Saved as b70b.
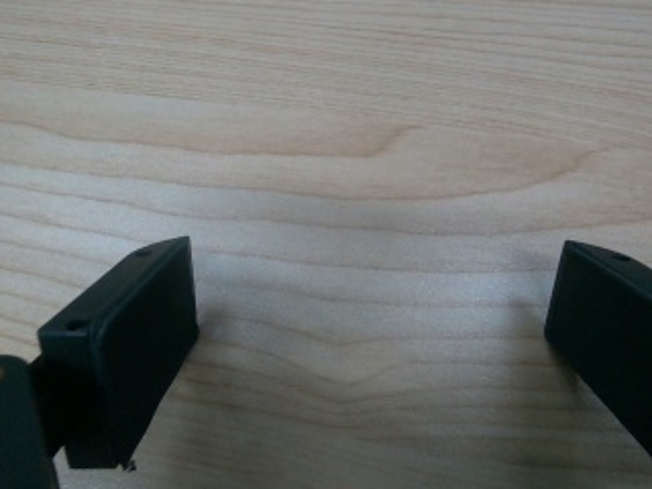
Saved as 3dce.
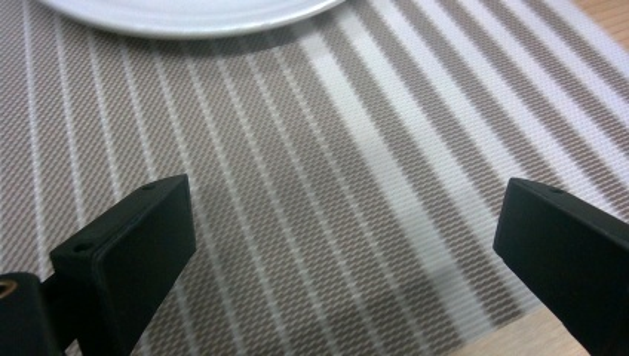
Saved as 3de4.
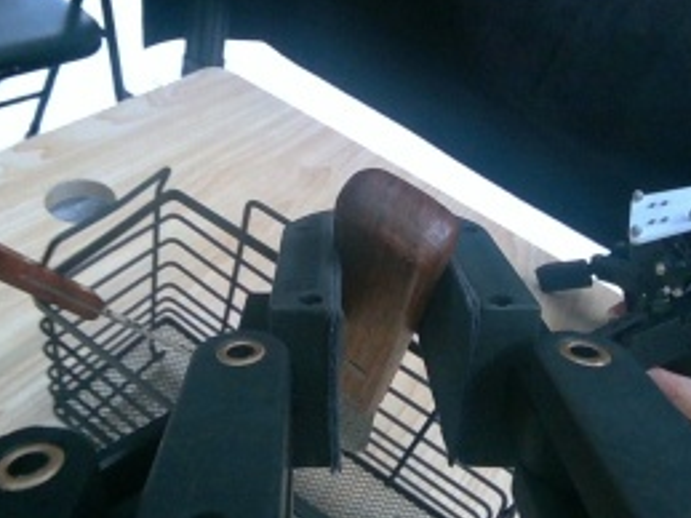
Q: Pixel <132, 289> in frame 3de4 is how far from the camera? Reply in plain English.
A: 14.8 inches, roughly.
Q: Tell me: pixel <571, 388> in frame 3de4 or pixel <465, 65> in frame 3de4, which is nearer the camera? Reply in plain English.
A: Pixel <571, 388> in frame 3de4 is the nearer one.
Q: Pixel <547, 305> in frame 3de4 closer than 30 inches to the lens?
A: Yes
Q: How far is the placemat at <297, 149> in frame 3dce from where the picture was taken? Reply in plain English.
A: Its depth is about 4.9 inches.
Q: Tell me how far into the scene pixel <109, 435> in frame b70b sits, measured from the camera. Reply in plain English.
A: Maybe 2.4 inches.
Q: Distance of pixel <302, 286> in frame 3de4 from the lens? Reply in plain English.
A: Around 3.2 inches.
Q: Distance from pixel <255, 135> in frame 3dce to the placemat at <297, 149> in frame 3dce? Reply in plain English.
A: Looks like 0.7 inches.
